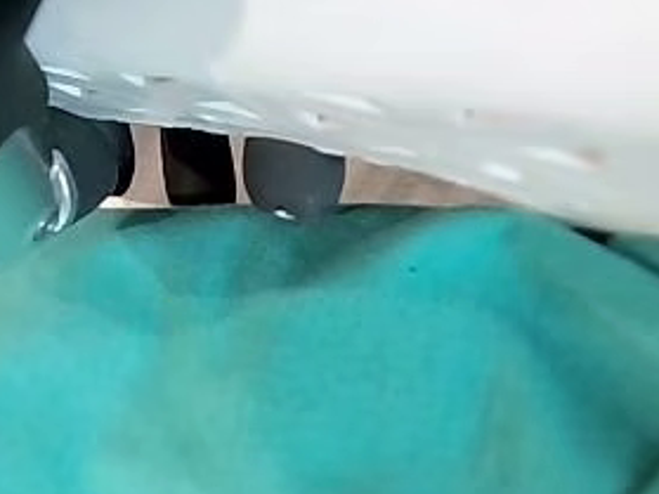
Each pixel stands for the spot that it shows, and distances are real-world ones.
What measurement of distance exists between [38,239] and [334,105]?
0.048 m

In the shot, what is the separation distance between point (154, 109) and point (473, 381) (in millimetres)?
53

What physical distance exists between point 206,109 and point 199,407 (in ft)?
0.145

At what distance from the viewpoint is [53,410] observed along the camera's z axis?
4.28 inches

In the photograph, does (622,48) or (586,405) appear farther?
(586,405)

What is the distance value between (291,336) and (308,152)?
0.025 meters

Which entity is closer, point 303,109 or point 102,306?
point 303,109

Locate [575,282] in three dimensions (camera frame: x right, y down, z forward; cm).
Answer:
(3.0, 0.4, 10.1)

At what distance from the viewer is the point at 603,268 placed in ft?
0.331

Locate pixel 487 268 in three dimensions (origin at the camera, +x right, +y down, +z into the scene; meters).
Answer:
(0.020, 0.002, 0.101)

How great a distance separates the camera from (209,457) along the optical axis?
10.3 centimetres

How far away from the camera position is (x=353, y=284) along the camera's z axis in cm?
10.1

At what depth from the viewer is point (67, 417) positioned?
0.356 ft

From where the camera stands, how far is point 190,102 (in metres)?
0.079

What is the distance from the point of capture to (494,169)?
0.082 metres

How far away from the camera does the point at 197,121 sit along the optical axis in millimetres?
88

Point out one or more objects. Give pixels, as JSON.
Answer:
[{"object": "teal cloth", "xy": [317, 481]}]
